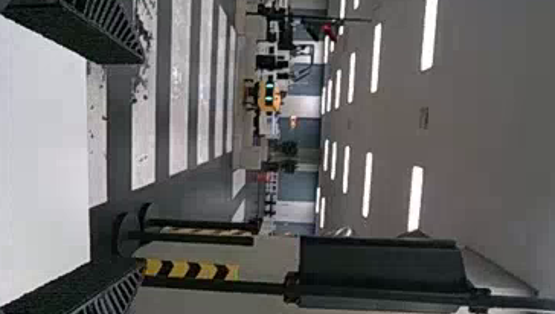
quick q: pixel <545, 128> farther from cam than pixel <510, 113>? no
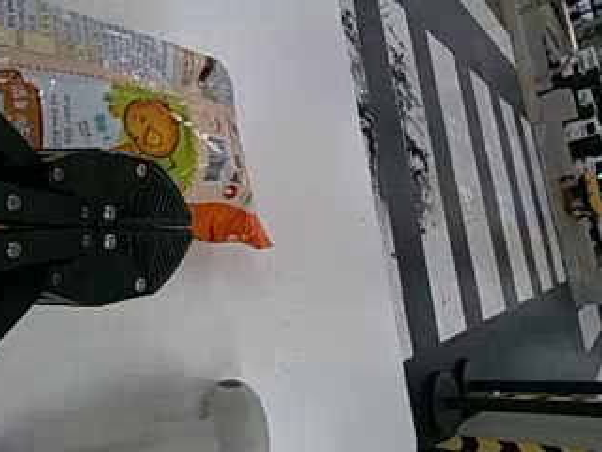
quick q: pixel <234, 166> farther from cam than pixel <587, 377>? no
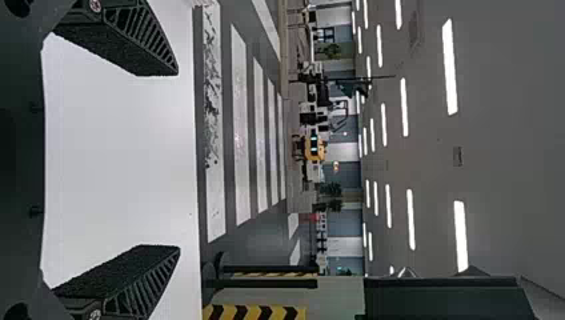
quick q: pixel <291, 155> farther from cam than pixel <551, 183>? yes
